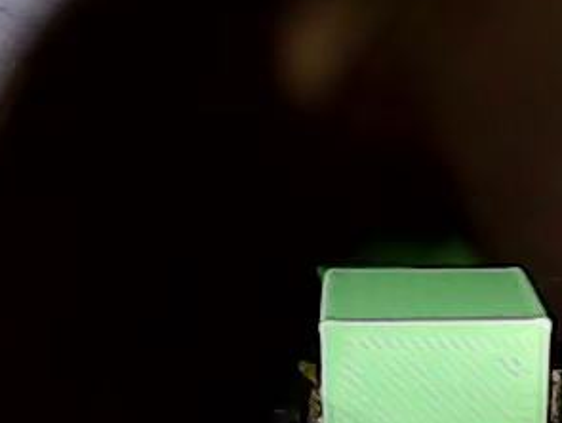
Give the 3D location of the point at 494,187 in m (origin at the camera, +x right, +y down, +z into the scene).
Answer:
(0.040, -0.004, 0.193)

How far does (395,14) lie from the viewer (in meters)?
0.189

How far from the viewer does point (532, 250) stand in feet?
0.633

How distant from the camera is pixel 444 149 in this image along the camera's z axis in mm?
195

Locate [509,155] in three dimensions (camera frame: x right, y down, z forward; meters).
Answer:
(0.042, -0.010, 0.190)

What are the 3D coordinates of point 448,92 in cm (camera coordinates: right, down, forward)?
(3.1, -2.2, 19.1)

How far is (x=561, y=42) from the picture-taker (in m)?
0.179

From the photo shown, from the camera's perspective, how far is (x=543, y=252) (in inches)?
7.57

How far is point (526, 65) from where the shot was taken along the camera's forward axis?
18.3 centimetres

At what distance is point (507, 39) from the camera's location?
18.3 cm

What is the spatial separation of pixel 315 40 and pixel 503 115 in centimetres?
3.8

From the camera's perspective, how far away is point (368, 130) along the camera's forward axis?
19.8 cm

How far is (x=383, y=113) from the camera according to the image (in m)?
0.197
